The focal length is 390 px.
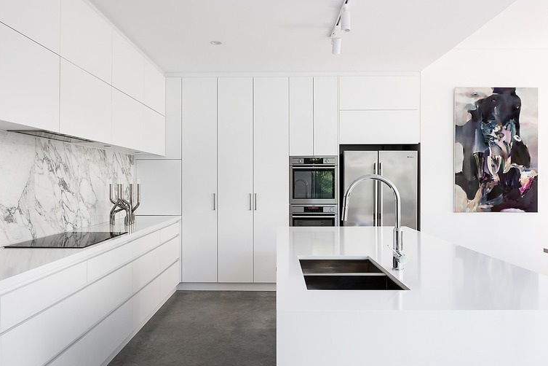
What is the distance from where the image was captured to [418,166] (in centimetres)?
452

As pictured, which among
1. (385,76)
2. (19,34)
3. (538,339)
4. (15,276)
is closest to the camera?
(538,339)

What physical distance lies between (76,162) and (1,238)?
1060mm

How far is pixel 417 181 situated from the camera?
4.48m

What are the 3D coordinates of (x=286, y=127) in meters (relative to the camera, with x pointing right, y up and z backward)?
(0.14, 0.64, -4.49)

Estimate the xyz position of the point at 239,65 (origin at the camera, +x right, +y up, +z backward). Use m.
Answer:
(-0.38, 1.29, -4.26)

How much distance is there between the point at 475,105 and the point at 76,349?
4589 mm

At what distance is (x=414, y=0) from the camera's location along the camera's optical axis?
267 centimetres

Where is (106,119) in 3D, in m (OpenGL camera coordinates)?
(-1.28, 0.49, -2.97)

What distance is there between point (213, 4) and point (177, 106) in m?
1.93

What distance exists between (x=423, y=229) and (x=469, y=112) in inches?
58.0

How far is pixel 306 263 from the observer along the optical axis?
212cm

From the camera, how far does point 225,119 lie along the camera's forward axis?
177 inches

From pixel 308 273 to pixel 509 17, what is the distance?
3.30m

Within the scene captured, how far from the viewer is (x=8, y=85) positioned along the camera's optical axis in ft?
6.17

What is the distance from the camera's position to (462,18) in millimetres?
2994

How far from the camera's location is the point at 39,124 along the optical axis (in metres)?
2.14

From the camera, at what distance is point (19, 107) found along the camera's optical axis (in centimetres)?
197

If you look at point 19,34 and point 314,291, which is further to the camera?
point 19,34

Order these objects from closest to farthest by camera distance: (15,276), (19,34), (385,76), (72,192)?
(15,276) → (19,34) → (72,192) → (385,76)

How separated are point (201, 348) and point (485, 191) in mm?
3609

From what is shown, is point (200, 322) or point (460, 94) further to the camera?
point (460, 94)

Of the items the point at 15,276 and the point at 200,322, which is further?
the point at 200,322
